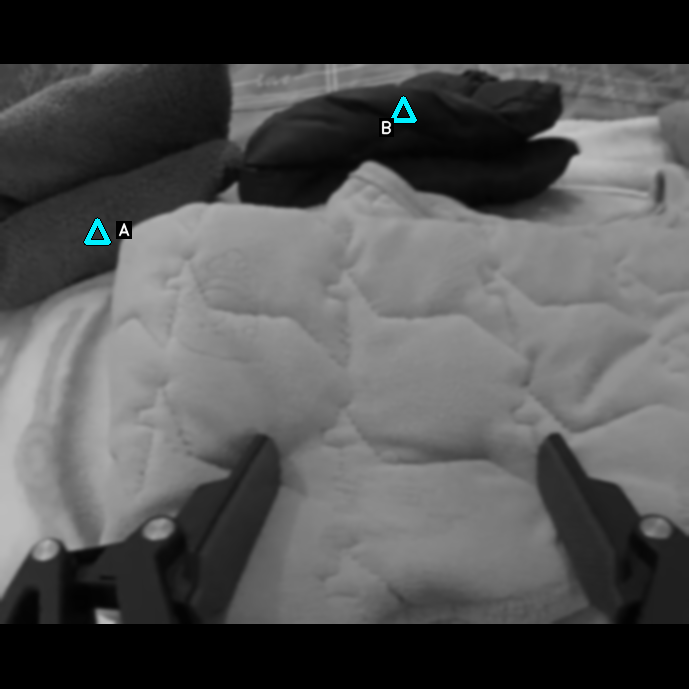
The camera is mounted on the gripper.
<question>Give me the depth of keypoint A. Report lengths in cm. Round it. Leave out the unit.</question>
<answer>24</answer>
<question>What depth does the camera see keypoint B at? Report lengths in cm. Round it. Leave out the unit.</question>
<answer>22</answer>
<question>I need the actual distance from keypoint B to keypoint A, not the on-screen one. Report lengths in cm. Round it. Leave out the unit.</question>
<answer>21</answer>
